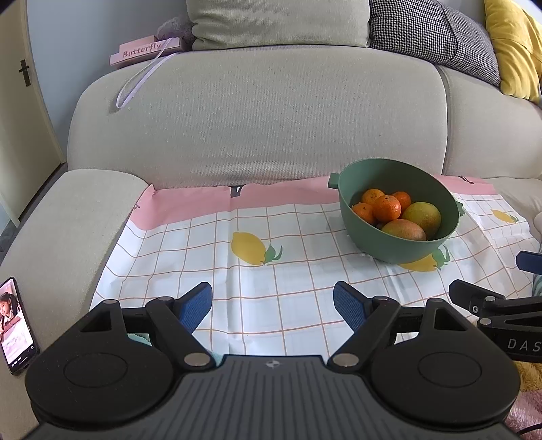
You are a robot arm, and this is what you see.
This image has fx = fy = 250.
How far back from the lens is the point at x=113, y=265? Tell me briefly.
In camera coordinates, the point at x=113, y=265 has a depth of 343 mm.
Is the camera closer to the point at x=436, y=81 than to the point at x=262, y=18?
no
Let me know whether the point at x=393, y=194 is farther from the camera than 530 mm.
no
